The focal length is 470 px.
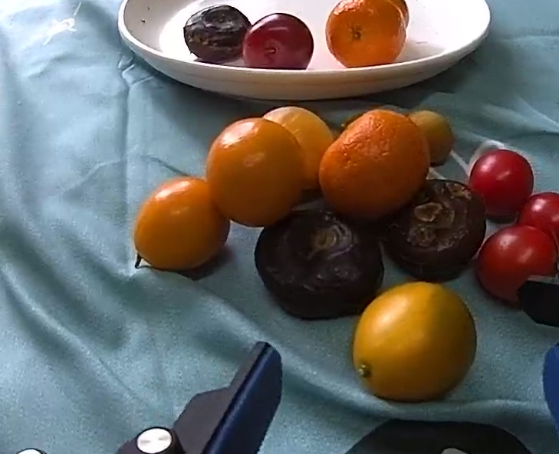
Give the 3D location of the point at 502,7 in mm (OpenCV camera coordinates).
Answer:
(171, -182, 322)

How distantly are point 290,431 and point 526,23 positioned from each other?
333mm

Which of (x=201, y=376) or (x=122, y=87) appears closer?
(x=201, y=376)

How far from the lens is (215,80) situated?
0.734ft

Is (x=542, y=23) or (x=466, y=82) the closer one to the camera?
(x=466, y=82)

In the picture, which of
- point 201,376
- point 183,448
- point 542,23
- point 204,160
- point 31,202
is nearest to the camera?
point 183,448

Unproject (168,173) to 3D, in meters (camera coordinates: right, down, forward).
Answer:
(-0.054, -0.025, 0.219)

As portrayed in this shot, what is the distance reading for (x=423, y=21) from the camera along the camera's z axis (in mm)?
312

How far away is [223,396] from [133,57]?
0.870 feet

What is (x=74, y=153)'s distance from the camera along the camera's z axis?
8.95 inches

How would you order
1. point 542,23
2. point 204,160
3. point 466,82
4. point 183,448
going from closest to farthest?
point 183,448 < point 204,160 < point 466,82 < point 542,23

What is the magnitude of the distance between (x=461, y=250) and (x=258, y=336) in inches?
3.14

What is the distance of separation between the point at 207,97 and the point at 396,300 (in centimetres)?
17.1

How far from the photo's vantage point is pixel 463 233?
166mm

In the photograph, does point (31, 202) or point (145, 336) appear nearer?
point (145, 336)

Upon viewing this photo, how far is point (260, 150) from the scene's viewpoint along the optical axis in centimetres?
16.0

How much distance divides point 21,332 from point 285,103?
169 mm

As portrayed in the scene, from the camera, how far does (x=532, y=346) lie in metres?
0.152

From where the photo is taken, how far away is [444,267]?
0.164 meters

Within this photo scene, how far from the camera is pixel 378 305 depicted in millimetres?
139

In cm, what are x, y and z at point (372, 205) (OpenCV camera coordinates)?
(3.4, -0.8, 17.0)

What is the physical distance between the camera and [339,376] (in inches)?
5.72

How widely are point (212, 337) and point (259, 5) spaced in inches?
10.50
